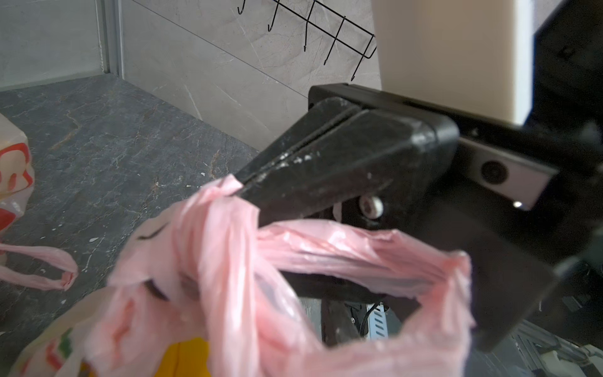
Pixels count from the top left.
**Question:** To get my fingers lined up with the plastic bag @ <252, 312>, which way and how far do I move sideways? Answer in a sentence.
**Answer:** The sideways correction needed to align the end effector with the plastic bag @ <252, 312> is 0.4 inches to the left.

